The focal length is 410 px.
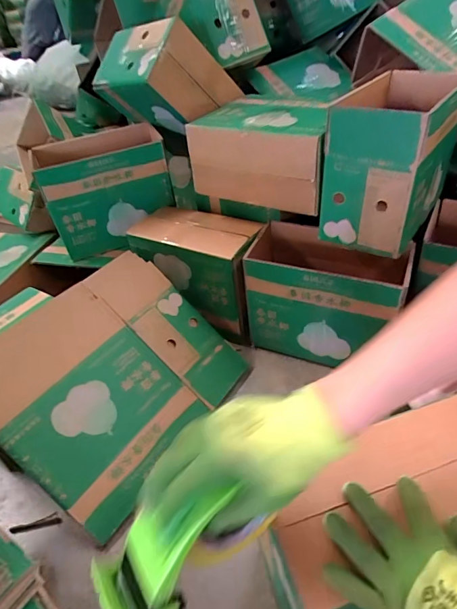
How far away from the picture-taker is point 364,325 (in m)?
0.684

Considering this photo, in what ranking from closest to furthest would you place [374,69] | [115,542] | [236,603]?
1. [236,603]
2. [115,542]
3. [374,69]

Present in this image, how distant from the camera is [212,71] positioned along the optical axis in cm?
82.5

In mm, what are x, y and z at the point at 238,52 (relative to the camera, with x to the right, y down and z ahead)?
(21, -543, 881)

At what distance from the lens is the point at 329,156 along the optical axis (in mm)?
621

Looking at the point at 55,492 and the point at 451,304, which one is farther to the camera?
the point at 55,492

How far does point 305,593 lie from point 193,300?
0.587m

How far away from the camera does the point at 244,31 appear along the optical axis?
2.893ft

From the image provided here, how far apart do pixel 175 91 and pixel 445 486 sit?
791 millimetres

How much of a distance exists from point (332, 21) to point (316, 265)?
0.694 metres

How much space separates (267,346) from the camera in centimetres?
82.7

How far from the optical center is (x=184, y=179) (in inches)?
45.81

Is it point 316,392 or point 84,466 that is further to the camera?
point 84,466

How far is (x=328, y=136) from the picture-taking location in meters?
0.608

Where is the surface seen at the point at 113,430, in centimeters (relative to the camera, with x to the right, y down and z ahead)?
(-17.9, 19.7, 64.0)

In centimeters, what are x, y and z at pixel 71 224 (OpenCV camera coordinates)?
(-33.6, -17.1, 87.6)

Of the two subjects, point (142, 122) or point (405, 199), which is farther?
point (142, 122)

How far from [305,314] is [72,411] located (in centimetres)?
41.6

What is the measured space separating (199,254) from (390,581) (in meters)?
0.573

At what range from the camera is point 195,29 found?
2.563 ft

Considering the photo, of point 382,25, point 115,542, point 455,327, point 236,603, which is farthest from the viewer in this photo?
point 382,25

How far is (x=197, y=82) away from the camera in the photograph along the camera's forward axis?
81.7cm

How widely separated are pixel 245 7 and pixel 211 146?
1.200 feet
